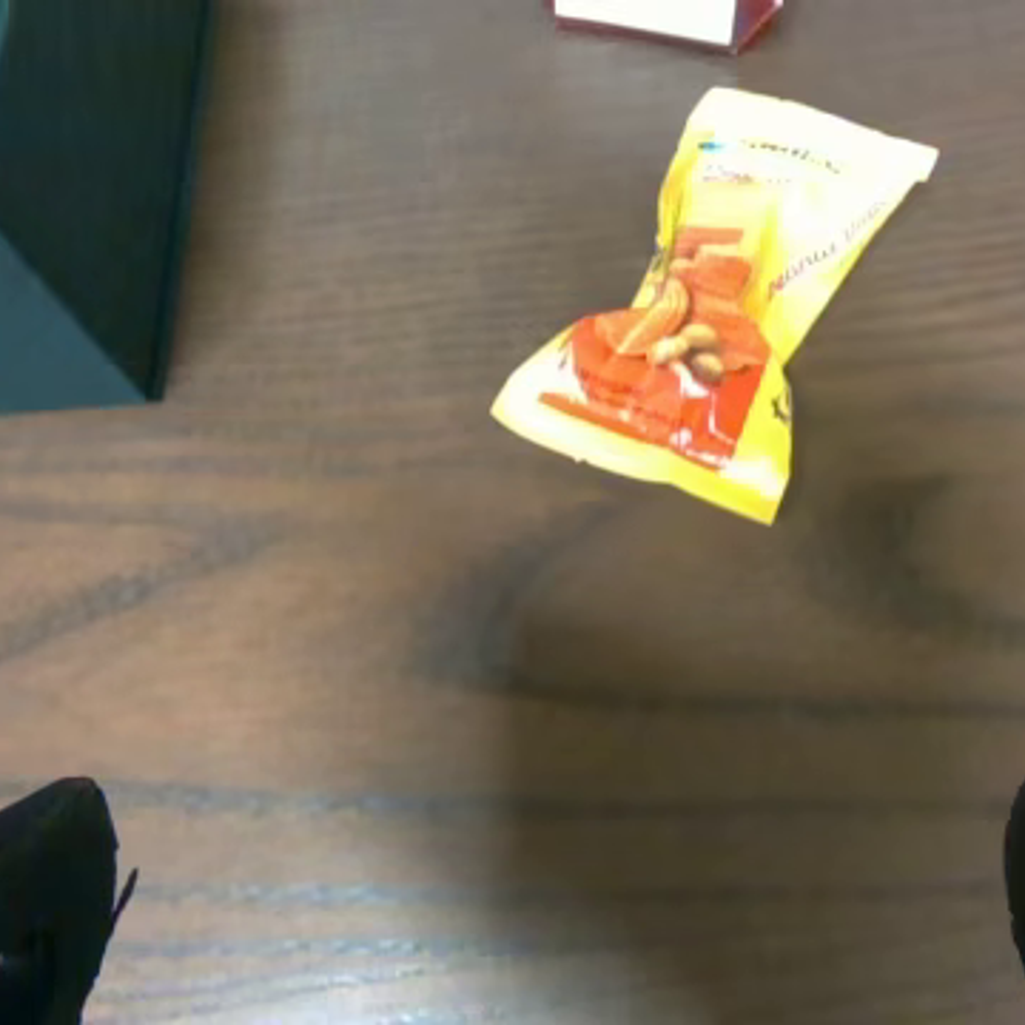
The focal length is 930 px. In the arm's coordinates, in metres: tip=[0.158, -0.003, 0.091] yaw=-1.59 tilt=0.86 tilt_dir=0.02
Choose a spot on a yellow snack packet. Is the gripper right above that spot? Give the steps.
Yellow snack packet: at (647, 394)
Where the gripper would land: (572, 887)
Error right in the picture ≈ 0.018 m
Error up in the picture ≈ 0.095 m
Picture right, in the arm's axes = (cos(yaw), sin(yaw)) = (cos(-1.59), sin(-1.59)) = (-0.019, -1.000)
Picture up, in the arm's axes = (-sin(yaw), cos(yaw)) = (1.000, -0.019)
Move = error right · picture right + error up · picture up = 0.018 · (-0.019, -1.000) + 0.095 · (1.000, -0.019) = (0.095, -0.020) m
New position = tip + move = (0.158, -0.003) + (0.095, -0.020) = (0.253, -0.023) m
Distance to move = √(0.095² + (-0.020)²) = 0.097 m
Lined up (within 0.02 m)? 0.097 ≥ 0.02, so no
